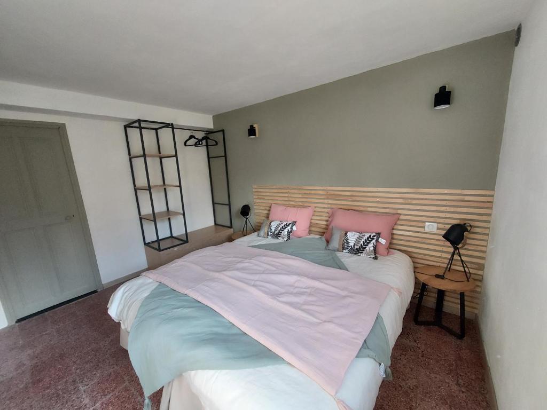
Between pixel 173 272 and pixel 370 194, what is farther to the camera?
pixel 370 194

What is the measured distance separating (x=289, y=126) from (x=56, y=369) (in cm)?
328

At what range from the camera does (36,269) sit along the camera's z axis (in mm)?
2455

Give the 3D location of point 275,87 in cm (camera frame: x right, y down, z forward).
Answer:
(3, -140, 259)

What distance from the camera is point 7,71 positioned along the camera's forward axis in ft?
5.94

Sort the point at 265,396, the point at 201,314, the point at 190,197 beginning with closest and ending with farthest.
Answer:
the point at 265,396 < the point at 201,314 < the point at 190,197

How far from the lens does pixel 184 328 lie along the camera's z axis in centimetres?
121

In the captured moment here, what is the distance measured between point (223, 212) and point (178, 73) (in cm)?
238

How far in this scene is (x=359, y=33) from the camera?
5.11 feet

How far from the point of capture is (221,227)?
399cm

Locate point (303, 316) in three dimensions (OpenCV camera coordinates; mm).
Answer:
(175, 657, 1278)

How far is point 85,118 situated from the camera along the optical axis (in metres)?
2.67

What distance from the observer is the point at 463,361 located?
162 cm

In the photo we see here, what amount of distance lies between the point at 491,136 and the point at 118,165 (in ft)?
13.4

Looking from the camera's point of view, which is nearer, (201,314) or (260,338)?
(260,338)

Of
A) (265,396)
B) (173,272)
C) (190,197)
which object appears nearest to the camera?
(265,396)

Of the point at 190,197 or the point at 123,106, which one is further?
the point at 190,197

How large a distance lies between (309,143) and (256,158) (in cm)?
90

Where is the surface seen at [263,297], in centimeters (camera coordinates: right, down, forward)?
(-7, 62, 146)

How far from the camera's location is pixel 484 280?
1.86 meters

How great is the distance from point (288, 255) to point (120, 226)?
8.22 ft

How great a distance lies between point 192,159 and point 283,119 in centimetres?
176

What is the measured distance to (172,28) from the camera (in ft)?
4.55
